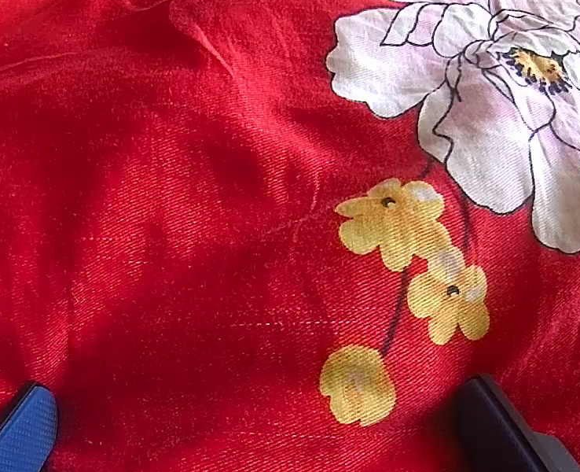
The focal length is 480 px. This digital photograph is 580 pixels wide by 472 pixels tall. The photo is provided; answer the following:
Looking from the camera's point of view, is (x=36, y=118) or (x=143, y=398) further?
(x=36, y=118)

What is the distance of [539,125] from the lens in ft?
0.449

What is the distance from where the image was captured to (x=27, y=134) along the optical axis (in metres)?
0.131

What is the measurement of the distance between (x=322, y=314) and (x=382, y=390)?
0.074ft

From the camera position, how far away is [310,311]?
0.361ft

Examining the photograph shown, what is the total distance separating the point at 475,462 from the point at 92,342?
0.093m

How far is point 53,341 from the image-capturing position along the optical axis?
0.105m

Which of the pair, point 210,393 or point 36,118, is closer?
point 210,393

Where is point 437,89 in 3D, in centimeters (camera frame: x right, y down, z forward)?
(4.7, -4.6, 14.4)

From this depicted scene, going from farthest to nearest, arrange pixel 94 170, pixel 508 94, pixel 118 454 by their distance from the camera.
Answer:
1. pixel 508 94
2. pixel 94 170
3. pixel 118 454

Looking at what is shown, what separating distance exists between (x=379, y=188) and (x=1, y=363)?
4.21 inches

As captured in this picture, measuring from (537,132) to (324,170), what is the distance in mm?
70

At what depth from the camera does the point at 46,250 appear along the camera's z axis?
4.43 inches

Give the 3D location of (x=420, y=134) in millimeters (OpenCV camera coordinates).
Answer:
(38, -29, 135)

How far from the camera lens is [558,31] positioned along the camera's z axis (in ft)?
0.538

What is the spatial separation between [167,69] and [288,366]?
0.093 metres

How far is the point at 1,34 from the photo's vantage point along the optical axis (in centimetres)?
17.7

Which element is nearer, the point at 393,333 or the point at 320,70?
the point at 393,333

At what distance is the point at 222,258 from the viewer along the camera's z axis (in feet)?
0.376

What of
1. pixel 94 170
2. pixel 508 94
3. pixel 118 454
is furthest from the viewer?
pixel 508 94

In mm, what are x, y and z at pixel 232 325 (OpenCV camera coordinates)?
(-13, 20, 108)

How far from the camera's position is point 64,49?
0.161 m

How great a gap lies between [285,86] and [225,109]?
0.071ft
